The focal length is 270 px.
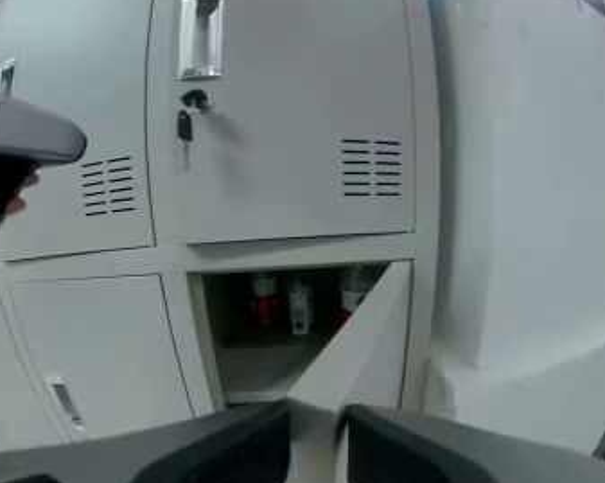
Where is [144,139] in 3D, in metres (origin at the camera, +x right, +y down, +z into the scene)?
(-0.172, -0.114, 0.268)

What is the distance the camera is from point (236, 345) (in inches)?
20.81

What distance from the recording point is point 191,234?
268 millimetres

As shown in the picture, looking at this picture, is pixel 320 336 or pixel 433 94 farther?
pixel 320 336

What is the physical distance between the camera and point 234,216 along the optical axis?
27.0 centimetres

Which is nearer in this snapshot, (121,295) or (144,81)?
(144,81)

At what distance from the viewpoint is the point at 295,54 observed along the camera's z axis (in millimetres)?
257

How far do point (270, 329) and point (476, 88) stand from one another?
56.9 centimetres

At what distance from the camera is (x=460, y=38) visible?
0.256m

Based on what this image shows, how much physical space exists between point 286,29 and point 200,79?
10.4 cm

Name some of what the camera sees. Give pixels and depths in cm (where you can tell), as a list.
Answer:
- bulky white wrapped block [550, 178]: 24.7 cm
- door [372, 338]

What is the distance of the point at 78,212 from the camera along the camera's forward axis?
27.0 centimetres

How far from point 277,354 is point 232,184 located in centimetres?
35.9

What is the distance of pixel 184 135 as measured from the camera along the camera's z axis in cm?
22.2

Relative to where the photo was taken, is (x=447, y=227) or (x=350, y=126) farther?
(x=447, y=227)

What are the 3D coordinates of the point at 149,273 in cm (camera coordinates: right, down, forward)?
(-17.4, 3.4, 28.6)

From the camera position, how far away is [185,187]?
0.857 feet

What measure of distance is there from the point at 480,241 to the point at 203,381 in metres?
0.376
